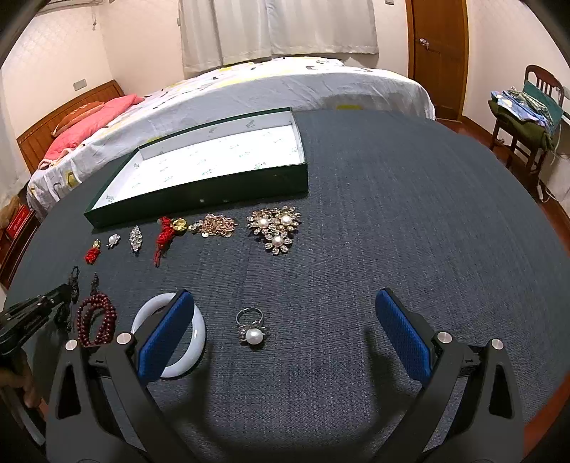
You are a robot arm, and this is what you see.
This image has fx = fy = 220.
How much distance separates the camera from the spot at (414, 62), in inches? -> The camera is separated from the spot at (414, 62) by 51.9 in.
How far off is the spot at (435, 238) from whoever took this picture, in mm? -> The camera is separated from the spot at (435, 238) by 167 mm.
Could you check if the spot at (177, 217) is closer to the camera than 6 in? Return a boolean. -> False
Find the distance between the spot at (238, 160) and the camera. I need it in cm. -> From the lens, the spot at (238, 160) is about 29.7 cm away.
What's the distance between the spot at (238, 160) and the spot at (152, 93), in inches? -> Measured in 3D, the distance from the spot at (238, 160) to the spot at (152, 93) is 82.9 in.
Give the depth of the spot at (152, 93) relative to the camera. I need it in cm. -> The camera sees the spot at (152, 93) at a depth of 152.6 cm.
